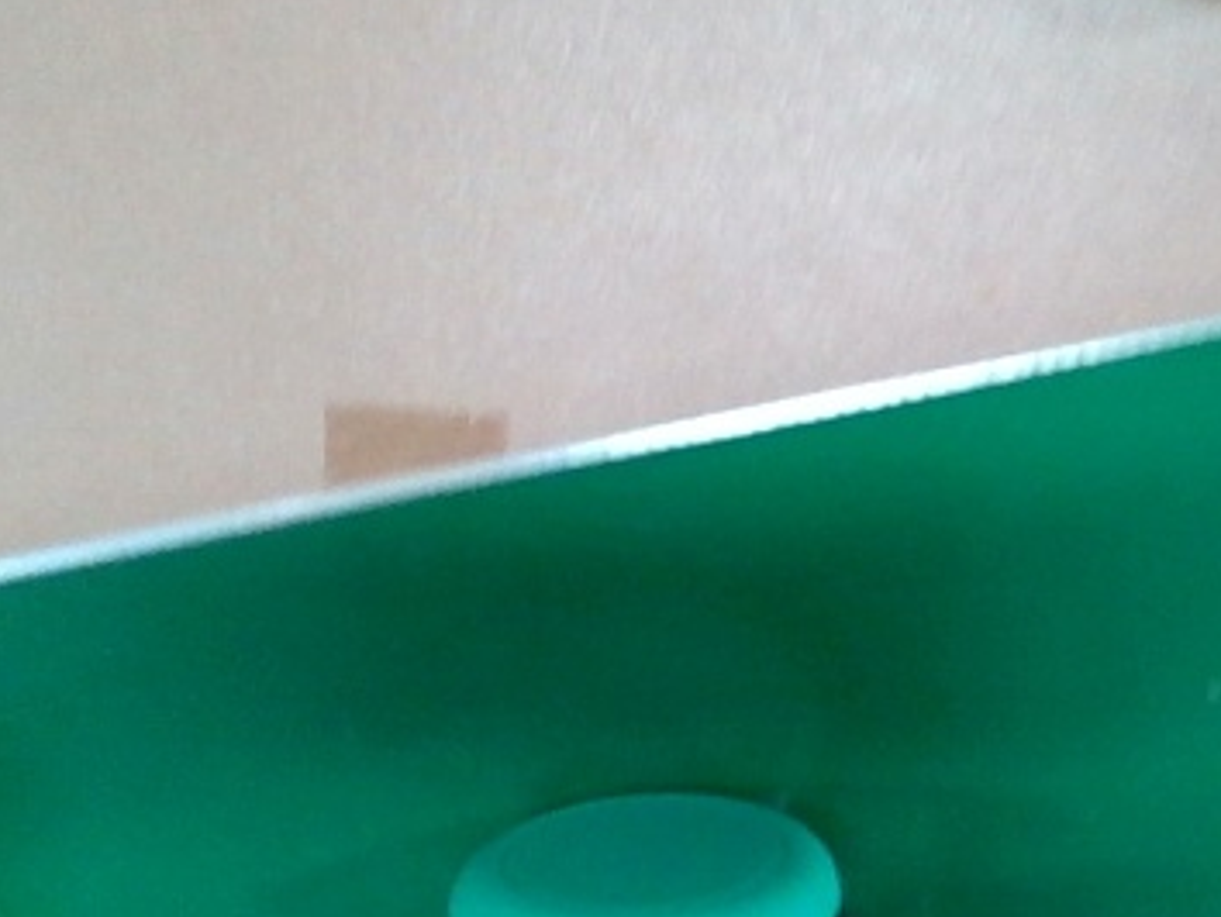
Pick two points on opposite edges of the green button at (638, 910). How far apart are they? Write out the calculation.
Real span ≈ 3.9 cm
Endpoints: (450, 910), (836, 910)
Apparent span = 836 − 450 = 386 px
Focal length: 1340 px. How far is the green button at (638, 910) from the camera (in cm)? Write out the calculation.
Depth = focal length × real span ÷ apparent span = 1340 × 3.9 ÷ 386 = 13.5 cm
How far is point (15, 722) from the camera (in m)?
0.15
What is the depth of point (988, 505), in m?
0.14
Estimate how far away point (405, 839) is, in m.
0.15
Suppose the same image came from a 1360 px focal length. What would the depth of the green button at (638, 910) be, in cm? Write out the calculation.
Depth = focal length × real span ÷ apparent span = 1360 × 3.9 ÷ 386 = 13.7 cm
